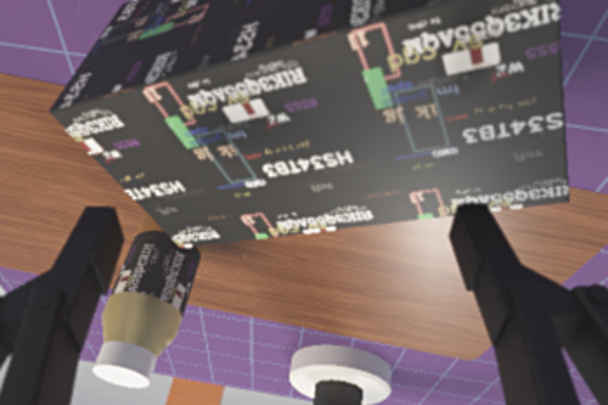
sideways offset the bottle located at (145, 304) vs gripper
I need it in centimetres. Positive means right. -7.7
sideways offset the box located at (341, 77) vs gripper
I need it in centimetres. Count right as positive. 1.5
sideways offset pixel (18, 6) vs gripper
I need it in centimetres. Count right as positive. -11.4
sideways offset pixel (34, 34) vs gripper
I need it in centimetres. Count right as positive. -11.2
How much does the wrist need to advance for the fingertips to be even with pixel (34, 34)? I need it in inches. 4.6
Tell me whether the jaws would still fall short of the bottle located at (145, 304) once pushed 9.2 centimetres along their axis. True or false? false
